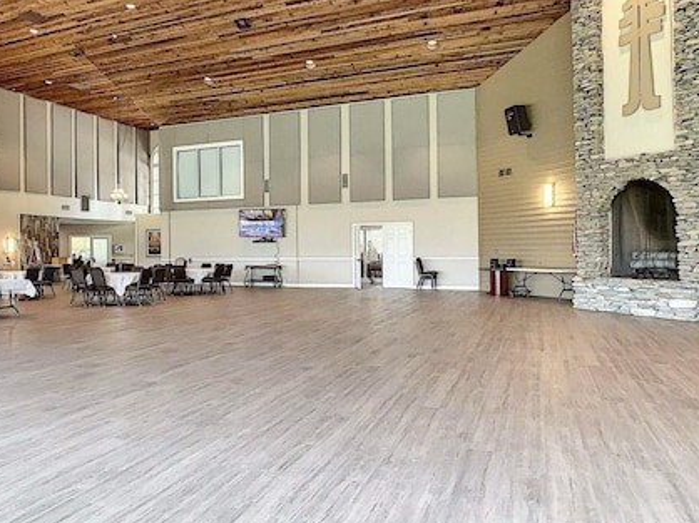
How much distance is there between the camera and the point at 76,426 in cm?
355

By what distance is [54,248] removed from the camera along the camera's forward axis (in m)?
18.5

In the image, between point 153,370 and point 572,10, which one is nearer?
point 153,370

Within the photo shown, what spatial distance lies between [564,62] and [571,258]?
3.93 m

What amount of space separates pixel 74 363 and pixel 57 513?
3.55m

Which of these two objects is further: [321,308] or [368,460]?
[321,308]

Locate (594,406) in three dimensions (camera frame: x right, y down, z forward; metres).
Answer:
(1.67, 1.01, 4.28)

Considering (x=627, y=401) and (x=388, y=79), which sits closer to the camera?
(x=627, y=401)

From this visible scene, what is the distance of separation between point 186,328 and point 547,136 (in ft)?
29.0

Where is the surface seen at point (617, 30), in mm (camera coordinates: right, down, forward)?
(4152, -3615, 9816)

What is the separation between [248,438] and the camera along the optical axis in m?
3.42

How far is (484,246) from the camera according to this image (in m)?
15.7

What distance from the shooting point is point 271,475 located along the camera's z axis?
9.41 feet

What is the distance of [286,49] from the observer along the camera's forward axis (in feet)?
44.0

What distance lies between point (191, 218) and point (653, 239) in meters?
13.1

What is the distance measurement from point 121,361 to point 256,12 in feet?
27.3

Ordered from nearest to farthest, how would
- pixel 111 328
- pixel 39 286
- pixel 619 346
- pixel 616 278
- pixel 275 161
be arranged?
pixel 619 346
pixel 111 328
pixel 616 278
pixel 39 286
pixel 275 161

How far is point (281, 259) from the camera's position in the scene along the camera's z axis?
701 inches

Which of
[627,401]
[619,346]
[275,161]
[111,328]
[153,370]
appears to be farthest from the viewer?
[275,161]

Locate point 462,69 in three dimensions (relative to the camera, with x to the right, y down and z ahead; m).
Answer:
(2.67, -4.65, 14.74)

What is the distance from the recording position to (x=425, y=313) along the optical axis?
10407mm

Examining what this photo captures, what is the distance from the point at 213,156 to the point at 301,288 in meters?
5.34

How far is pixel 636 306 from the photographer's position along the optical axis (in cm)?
978
